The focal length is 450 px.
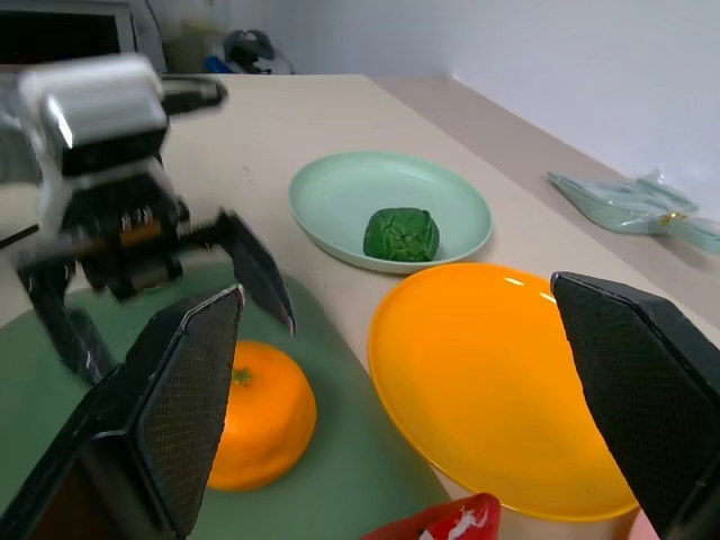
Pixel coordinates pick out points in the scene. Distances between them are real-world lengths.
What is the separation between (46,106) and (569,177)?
21.90 inches

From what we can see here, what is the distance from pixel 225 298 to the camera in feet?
0.29

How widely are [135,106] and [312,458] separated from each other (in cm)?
18.9

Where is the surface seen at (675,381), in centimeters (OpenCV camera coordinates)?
(4.7, 1.6, 6.4)

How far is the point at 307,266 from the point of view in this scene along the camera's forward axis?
36.9 centimetres

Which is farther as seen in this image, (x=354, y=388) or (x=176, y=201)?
(x=354, y=388)

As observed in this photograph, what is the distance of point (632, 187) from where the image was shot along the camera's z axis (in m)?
0.54

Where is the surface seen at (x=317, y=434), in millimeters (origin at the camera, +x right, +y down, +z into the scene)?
(-20, 94, 251)

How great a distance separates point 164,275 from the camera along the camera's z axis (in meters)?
0.22

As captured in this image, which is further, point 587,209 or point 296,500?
point 587,209

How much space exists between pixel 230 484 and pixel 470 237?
1.012ft

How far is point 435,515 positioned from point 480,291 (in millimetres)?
204

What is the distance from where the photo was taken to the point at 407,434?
245 millimetres

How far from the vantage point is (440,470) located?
233 mm

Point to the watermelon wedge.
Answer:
(450, 524)

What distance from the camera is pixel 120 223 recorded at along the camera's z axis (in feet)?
0.63

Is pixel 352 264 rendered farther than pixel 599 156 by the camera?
No

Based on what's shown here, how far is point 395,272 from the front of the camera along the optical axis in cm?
37.0
